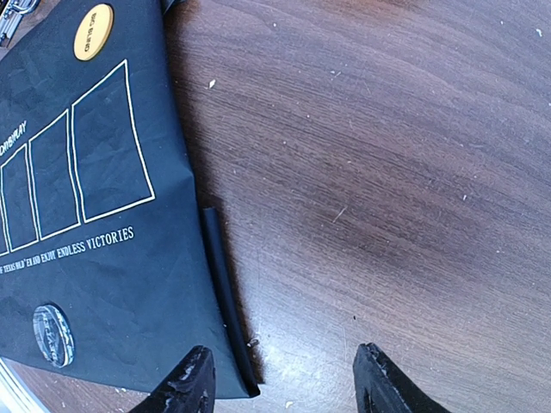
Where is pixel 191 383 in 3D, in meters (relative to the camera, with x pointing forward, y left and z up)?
(0.073, 0.026, -0.053)

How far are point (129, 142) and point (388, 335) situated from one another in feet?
0.63

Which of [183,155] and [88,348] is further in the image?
[88,348]

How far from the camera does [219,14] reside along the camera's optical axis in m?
0.17

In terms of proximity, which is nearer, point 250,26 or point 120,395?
point 250,26

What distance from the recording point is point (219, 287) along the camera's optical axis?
157mm

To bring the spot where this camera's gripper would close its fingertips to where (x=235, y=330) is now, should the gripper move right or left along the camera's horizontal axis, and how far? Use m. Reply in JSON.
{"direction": "left", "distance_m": 0.027}

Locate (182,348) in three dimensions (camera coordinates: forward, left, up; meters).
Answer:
(0.157, 0.059, -0.088)

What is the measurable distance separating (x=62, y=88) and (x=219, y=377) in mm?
256

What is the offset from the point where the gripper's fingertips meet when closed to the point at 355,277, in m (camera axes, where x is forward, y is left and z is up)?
(0.056, -0.039, 0.016)

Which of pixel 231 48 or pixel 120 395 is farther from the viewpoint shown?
pixel 120 395

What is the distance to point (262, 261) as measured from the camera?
159 mm

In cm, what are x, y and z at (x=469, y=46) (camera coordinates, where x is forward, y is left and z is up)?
(13.1, -11.3, 9.5)

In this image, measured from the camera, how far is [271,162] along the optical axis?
15.7 centimetres

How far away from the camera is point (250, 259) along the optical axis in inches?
6.31

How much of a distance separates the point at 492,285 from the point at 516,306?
0.03 meters

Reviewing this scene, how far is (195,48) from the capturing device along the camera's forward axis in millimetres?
168

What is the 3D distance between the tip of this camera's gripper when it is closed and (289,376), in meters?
0.08

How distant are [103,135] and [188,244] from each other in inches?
3.93

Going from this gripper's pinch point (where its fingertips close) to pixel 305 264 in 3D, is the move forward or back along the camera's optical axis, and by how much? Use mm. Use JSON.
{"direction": "forward", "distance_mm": 61}

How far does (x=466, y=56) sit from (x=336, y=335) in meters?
0.18

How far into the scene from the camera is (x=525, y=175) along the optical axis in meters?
0.12

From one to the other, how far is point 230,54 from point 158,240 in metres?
0.12

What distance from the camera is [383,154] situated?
5.68 inches

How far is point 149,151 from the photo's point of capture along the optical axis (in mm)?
160
